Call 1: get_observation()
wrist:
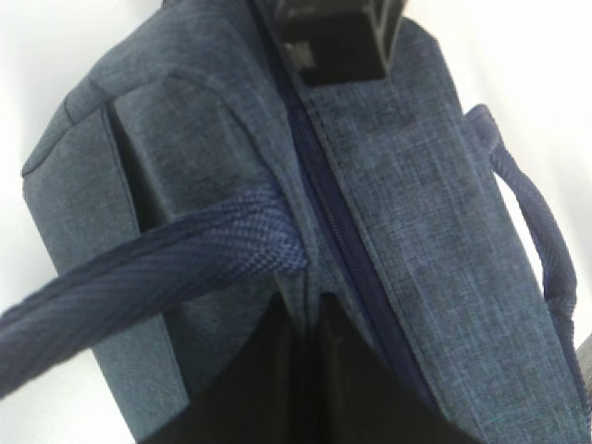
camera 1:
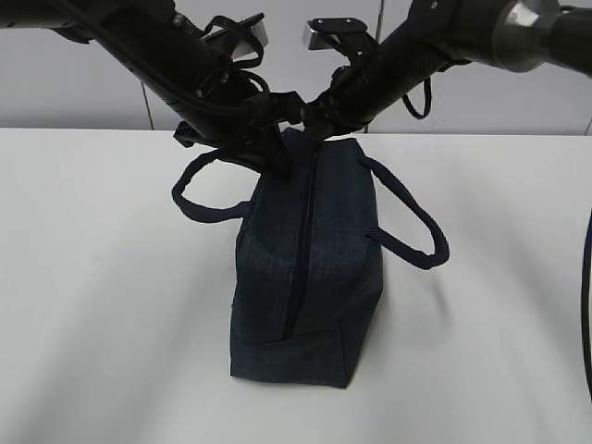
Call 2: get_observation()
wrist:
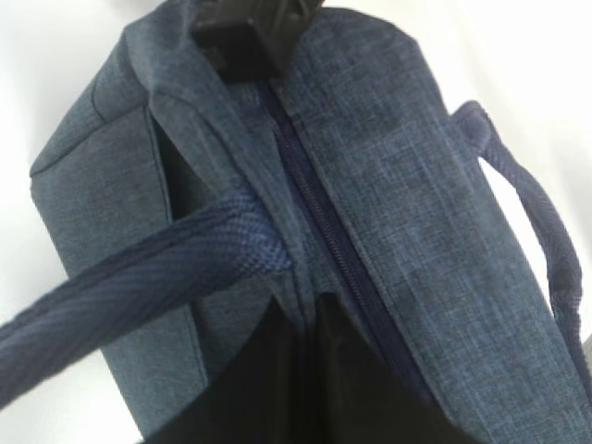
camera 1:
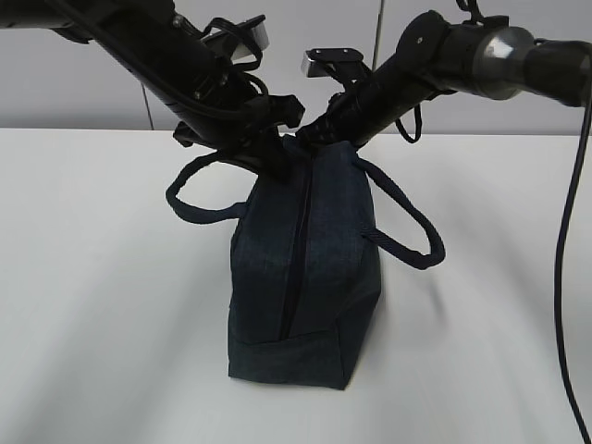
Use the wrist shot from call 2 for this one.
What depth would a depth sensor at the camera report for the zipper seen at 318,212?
Looking through the camera, the zipper seen at 318,212 is about 0.114 m away.

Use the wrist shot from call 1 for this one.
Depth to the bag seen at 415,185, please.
From where the picture was taken, the bag seen at 415,185 is about 0.121 m away.

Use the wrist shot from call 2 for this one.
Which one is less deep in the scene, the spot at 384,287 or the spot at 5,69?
Of the spot at 384,287 and the spot at 5,69, the lower depth value goes to the spot at 384,287.

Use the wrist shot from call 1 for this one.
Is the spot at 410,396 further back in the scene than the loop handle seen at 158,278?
no

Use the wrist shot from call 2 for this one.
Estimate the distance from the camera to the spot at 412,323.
Seen from the camera, the spot at 412,323 lies at a depth of 0.118 m.

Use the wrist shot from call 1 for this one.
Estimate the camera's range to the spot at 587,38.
By my estimate, the spot at 587,38 is 0.490 m from the camera.

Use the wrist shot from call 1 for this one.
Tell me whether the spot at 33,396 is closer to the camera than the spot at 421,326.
no

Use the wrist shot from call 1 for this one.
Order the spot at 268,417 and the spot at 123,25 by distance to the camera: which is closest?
The spot at 268,417 and the spot at 123,25 differ in depth, and the closer of them is the spot at 268,417.

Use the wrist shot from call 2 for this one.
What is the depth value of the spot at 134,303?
From the lens, the spot at 134,303 is about 0.095 m away.

